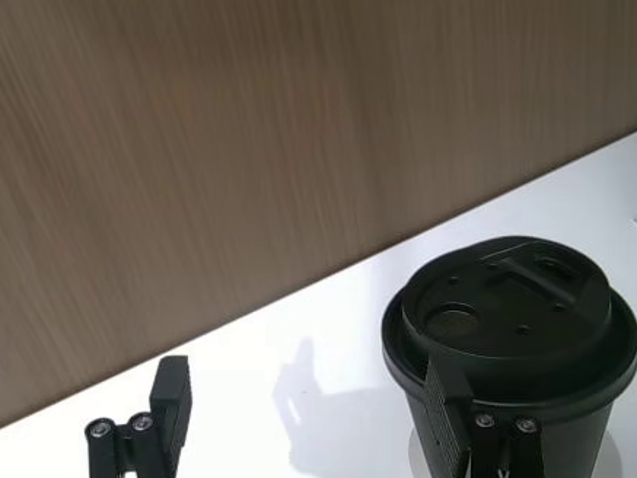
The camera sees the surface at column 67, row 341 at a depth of 360mm.
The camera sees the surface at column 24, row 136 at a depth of 303mm.
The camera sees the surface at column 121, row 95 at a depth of 320mm.
